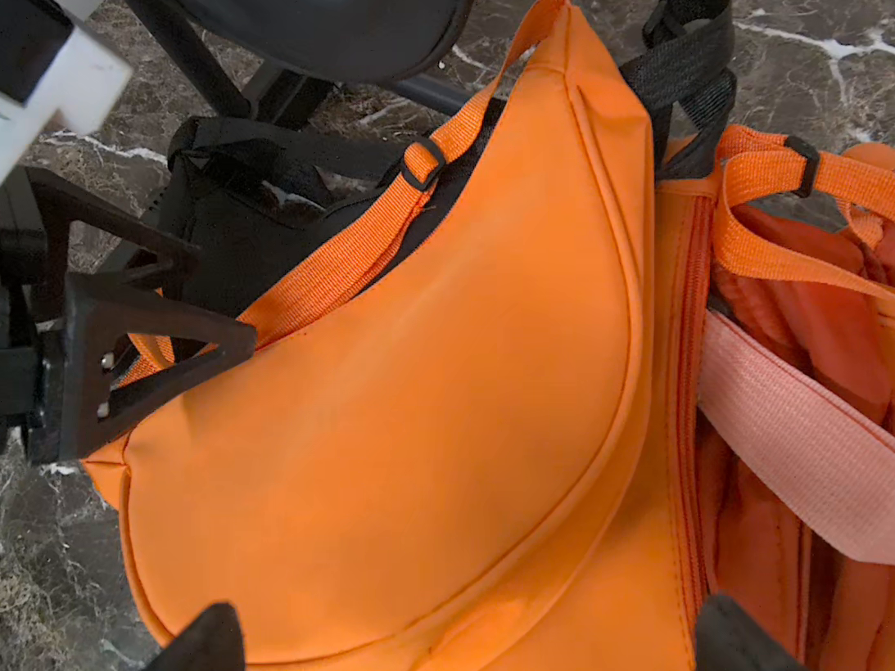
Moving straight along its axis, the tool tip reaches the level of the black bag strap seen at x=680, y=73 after 19.0 cm.
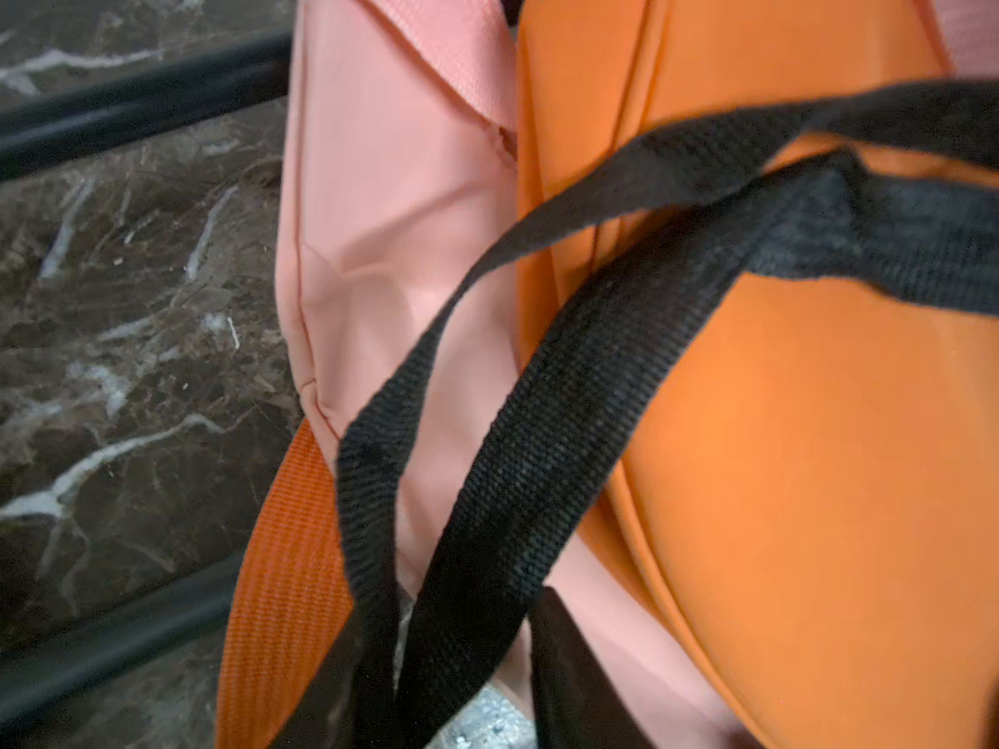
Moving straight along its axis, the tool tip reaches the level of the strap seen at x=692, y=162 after 2.9 cm.
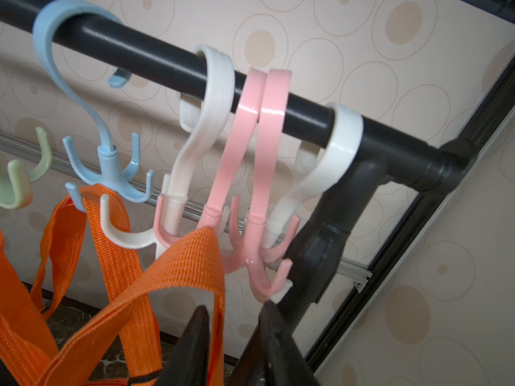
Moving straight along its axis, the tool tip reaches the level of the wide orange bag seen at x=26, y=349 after 2.6 cm.
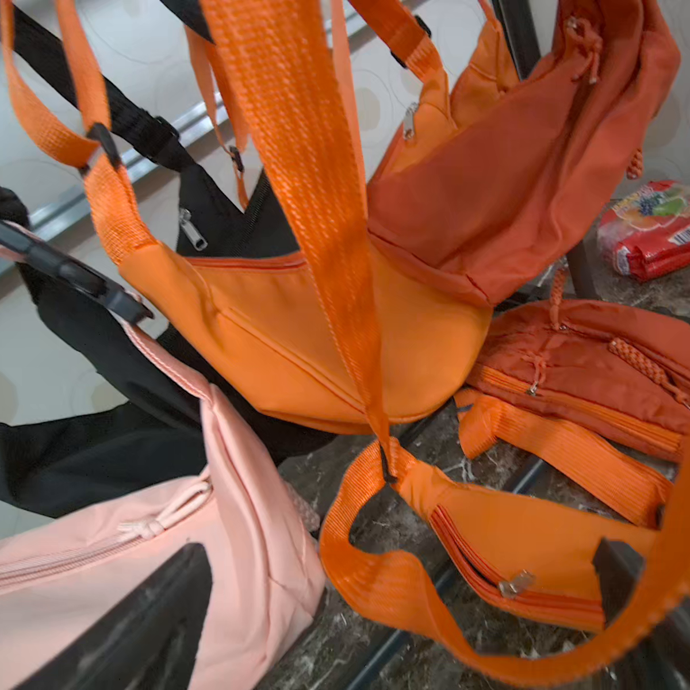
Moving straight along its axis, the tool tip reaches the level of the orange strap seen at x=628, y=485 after 18.4 cm.
